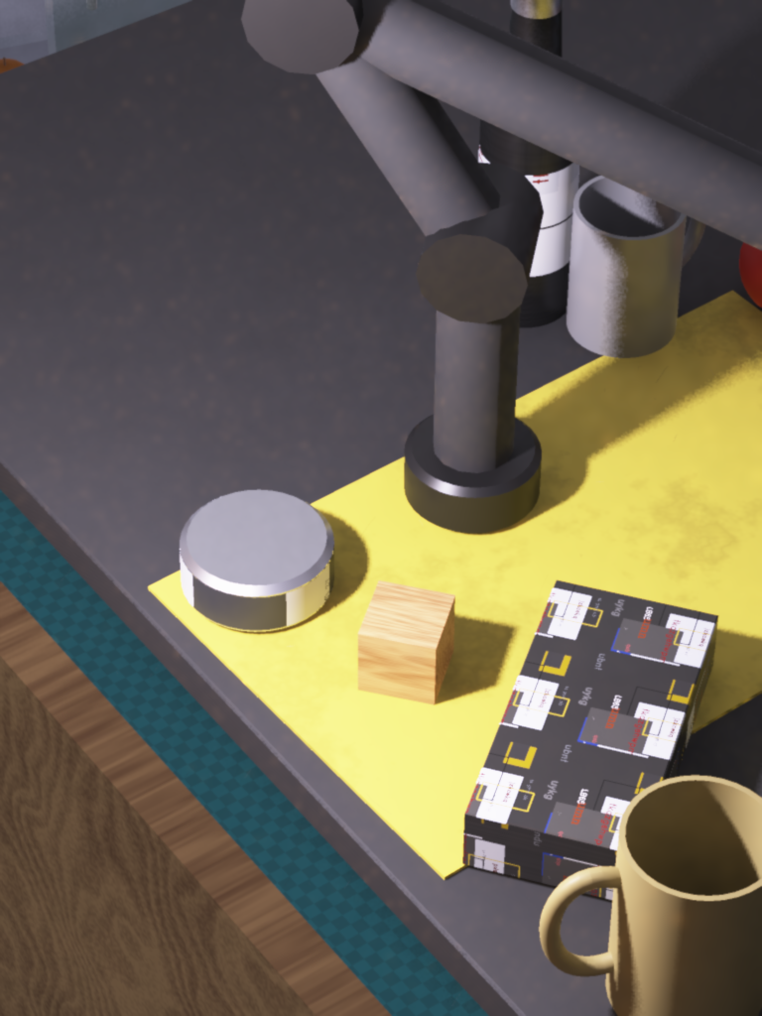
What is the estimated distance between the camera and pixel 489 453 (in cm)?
175.1

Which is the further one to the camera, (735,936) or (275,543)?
(275,543)

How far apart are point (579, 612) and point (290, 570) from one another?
15.9cm

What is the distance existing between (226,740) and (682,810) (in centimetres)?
147.4

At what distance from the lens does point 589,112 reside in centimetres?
159.1

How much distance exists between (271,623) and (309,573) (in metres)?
0.035

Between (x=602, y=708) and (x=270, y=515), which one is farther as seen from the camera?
(x=270, y=515)

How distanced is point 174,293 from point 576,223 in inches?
10.26

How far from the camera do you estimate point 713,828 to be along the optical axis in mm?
1512

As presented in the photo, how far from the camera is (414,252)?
6.451 feet

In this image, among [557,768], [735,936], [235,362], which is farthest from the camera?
[235,362]

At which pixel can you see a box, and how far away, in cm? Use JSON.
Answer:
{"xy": [586, 731], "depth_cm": 160.6}

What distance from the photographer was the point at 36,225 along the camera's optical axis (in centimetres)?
198.4

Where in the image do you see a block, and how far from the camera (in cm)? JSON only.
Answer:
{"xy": [406, 642], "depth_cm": 164.9}

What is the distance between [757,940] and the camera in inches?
57.95

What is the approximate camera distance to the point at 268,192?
2011 mm

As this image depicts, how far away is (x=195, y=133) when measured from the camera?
2.058 metres

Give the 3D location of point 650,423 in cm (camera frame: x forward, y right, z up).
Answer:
(184.4, 15.8, 5.0)

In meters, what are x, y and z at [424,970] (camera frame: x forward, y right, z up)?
(2.747, 0.038, -0.406)
